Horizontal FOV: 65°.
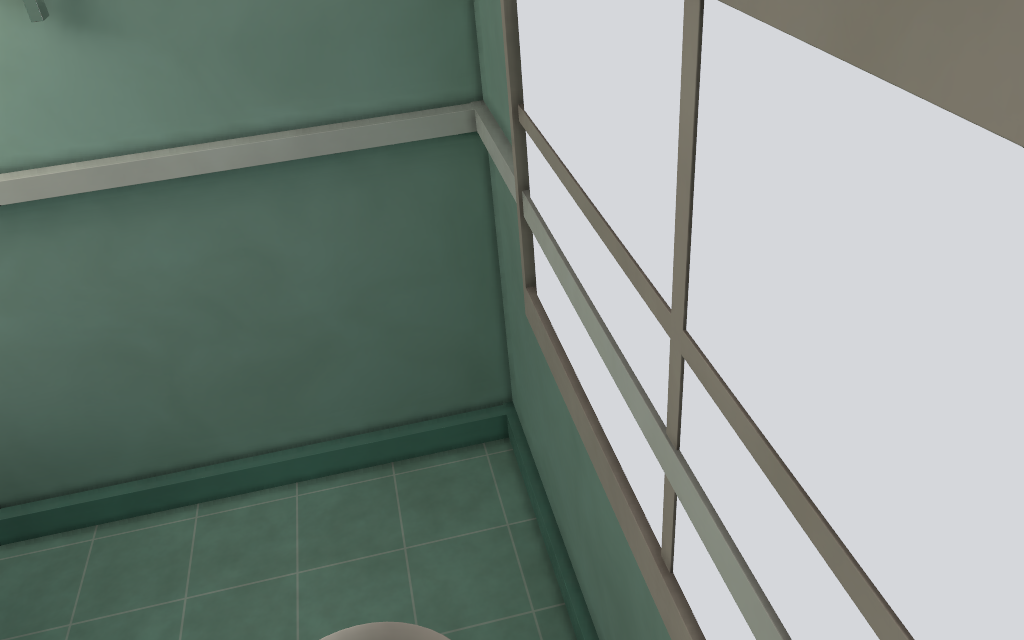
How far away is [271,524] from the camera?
2.865 meters

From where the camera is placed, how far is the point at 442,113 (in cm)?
240.0

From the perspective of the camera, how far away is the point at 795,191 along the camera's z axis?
70.6 centimetres

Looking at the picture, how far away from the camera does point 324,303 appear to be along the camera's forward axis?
272.7cm

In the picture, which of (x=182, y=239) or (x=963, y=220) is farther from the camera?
(x=182, y=239)

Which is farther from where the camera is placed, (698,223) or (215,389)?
(215,389)

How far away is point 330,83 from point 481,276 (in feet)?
2.708

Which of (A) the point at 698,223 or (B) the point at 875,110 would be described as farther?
(A) the point at 698,223

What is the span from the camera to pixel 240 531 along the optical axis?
112.16 inches

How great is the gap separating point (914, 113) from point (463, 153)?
209.4cm

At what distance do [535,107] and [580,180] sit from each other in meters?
0.314

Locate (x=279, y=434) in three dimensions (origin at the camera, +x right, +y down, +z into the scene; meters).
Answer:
(-0.860, 0.423, 2.978)

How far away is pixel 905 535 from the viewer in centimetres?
64.0

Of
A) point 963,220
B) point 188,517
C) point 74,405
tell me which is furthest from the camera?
point 188,517

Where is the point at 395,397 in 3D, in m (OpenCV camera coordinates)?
(-0.435, 0.289, 3.006)

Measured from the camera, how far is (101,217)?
7.888ft

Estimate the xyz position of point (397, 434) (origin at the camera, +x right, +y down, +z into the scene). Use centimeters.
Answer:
(-43.1, 43.1, 303.1)

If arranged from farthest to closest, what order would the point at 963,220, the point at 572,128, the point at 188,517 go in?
the point at 188,517 → the point at 572,128 → the point at 963,220

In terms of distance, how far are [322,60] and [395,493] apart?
59.95 inches

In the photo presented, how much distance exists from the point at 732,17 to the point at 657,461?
2.369 ft

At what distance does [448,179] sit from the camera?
2587 mm

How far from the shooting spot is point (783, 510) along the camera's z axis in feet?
2.796

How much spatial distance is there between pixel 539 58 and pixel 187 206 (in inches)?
54.62
